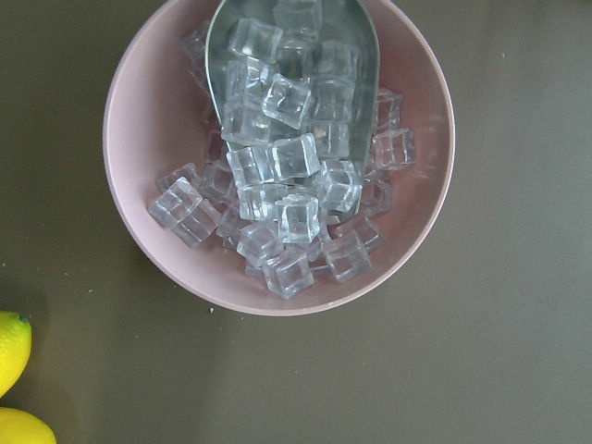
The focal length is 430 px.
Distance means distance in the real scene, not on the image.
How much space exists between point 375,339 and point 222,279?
0.473ft

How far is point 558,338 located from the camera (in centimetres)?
34.5

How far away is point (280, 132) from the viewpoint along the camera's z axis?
253mm

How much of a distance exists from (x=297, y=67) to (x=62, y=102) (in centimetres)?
20.6

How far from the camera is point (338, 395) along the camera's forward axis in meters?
0.348

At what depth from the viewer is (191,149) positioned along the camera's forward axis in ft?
1.048

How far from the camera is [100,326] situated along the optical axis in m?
0.347

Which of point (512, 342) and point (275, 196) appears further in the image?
point (512, 342)

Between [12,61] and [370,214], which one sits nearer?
[370,214]

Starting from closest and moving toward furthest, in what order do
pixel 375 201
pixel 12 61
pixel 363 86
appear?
1. pixel 363 86
2. pixel 375 201
3. pixel 12 61

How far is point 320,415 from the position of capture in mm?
349

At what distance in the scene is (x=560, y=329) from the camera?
0.345 metres

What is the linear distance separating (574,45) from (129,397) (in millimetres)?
455

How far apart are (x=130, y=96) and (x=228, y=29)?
0.231 feet

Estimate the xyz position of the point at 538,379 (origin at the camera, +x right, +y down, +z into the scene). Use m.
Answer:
(0.196, 0.129, 0.346)

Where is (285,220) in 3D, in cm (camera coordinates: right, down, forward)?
(-0.7, 0.0, 25.6)

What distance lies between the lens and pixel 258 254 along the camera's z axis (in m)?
0.264

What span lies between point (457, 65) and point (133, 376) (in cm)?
36.0

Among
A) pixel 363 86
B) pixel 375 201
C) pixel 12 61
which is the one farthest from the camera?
pixel 12 61

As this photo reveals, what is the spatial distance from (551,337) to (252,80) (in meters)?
0.306

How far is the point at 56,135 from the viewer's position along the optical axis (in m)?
0.341

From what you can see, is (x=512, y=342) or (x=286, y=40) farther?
(x=512, y=342)

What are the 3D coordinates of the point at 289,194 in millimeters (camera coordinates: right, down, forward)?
(-5, -16, 260)
